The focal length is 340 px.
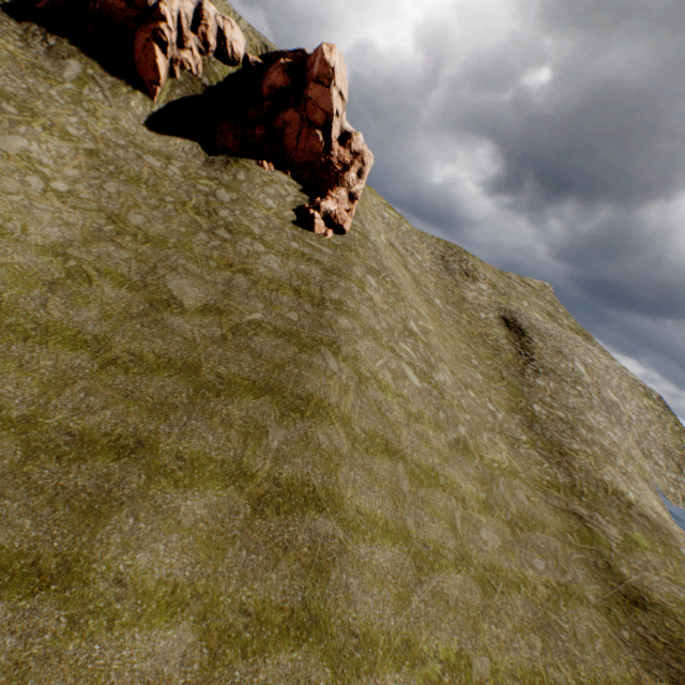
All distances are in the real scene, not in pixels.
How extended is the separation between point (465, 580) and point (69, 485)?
12.9 metres

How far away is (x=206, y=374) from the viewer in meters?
12.3

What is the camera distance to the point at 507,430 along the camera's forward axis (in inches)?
890

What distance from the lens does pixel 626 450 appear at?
27922 millimetres

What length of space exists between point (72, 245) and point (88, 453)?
8.91 meters

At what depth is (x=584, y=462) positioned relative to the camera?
2211 centimetres

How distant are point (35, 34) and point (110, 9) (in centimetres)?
425

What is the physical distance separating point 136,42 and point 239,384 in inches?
867

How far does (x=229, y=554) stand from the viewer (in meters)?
9.17

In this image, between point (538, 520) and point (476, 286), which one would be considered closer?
point (538, 520)

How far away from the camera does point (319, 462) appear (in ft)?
38.7

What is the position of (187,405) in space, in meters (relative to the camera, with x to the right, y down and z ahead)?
(-5.09, 2.06, 11.28)

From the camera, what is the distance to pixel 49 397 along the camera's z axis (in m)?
9.98

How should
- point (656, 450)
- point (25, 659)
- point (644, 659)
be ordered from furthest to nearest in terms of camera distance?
point (656, 450) → point (644, 659) → point (25, 659)

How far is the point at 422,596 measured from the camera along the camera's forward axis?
36.2ft

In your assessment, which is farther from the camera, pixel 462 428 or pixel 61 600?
pixel 462 428

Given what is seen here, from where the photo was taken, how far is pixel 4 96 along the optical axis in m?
15.5

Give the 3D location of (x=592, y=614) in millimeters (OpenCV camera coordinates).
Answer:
(9913, 10805, 13586)

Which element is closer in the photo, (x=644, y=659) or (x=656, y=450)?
(x=644, y=659)

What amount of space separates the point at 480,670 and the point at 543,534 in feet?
26.5

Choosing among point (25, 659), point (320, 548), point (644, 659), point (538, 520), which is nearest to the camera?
point (25, 659)

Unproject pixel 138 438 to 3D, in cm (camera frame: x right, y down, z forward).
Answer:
(-599, 281, 1005)

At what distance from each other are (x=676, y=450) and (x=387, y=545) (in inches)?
1632
